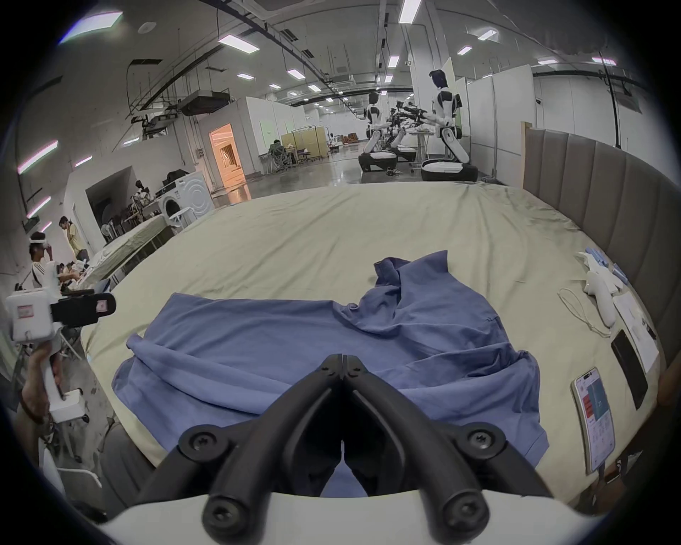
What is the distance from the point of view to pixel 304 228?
1.875 ft

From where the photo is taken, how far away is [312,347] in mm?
251

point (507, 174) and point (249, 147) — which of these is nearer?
point (507, 174)

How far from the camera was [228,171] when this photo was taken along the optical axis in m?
6.458

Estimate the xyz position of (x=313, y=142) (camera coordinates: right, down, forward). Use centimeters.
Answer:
(-100.4, -490.5, 657.1)

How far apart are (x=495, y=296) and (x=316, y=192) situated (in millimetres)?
858

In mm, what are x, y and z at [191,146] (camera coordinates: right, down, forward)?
(-5459, -4652, 5088)

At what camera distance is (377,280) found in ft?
1.088

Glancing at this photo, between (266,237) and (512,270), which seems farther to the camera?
(266,237)

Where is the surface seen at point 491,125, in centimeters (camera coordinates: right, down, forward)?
(237.3, -231.8, 201.1)

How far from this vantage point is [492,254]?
1.142 ft

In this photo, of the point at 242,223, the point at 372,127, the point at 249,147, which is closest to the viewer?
the point at 242,223

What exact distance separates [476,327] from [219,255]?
636 mm

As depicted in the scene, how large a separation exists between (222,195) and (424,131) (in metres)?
5.721

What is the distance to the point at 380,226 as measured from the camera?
0.516 meters

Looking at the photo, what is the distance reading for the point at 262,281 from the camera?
15.42 inches

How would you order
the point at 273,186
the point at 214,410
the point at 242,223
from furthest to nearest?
the point at 273,186 > the point at 242,223 > the point at 214,410

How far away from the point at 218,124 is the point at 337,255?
8524 mm

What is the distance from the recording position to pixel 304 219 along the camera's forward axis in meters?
0.638

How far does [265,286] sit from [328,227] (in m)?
0.258

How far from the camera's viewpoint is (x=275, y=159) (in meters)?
6.062

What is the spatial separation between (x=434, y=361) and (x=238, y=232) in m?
0.711

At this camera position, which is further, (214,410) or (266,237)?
(266,237)
